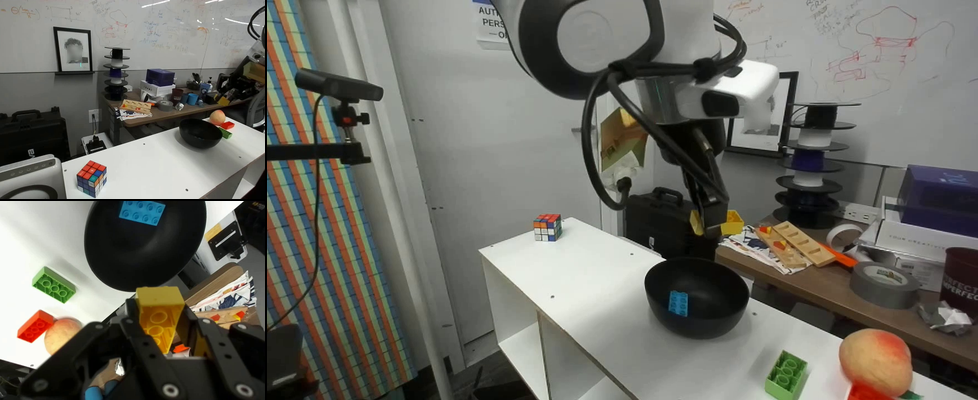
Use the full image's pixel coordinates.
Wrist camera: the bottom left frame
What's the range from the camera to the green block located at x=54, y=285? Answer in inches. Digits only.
12.5
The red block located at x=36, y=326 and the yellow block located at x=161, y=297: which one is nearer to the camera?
yellow block
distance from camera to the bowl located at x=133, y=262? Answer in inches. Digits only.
13.6
